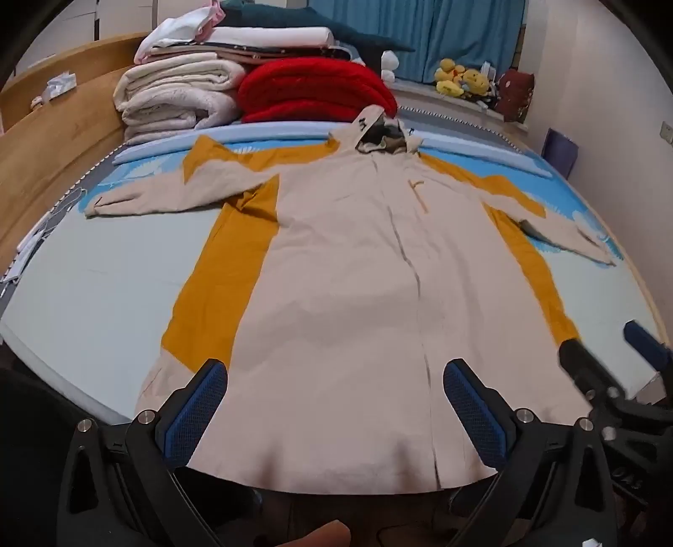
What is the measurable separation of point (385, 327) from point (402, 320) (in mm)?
23

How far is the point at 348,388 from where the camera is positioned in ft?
0.82

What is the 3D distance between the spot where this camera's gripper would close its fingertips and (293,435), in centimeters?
13.9

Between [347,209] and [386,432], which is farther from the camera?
[347,209]

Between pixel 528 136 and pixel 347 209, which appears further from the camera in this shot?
pixel 528 136

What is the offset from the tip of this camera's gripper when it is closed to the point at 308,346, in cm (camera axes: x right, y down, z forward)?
(-2.8, 3.0, 14.5)

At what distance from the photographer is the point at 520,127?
1063mm

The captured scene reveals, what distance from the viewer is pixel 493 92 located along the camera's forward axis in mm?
1023

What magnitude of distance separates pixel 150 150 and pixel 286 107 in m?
0.51

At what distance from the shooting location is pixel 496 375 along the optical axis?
0.856ft

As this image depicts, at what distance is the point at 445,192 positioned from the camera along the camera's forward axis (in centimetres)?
53.1

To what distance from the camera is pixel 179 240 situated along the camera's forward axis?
384 millimetres

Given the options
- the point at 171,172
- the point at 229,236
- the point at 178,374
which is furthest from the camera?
the point at 171,172

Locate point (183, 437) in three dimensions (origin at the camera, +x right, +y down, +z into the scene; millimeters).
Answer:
(-51, 52, 66)

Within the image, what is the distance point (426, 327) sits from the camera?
29.9 cm

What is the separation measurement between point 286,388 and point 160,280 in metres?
0.26

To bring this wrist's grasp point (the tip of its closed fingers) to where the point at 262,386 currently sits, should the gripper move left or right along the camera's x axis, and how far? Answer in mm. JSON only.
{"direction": "left", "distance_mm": 72}

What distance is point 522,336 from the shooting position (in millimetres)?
297

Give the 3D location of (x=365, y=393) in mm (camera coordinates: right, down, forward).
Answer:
(31, 108, 246)

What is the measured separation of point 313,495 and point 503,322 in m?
0.32

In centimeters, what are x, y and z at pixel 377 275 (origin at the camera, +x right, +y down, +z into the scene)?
(5.6, -1.4, 34.1)

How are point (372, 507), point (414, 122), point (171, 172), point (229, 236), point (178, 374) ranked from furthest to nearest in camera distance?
point (414, 122) → point (171, 172) → point (229, 236) → point (178, 374) → point (372, 507)

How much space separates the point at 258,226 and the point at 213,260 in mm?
99

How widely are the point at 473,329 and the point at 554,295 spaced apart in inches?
8.10

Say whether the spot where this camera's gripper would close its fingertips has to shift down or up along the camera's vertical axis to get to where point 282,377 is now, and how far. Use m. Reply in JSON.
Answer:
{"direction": "down", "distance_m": 0.058}

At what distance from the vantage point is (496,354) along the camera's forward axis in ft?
0.92

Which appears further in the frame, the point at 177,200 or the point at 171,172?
the point at 171,172
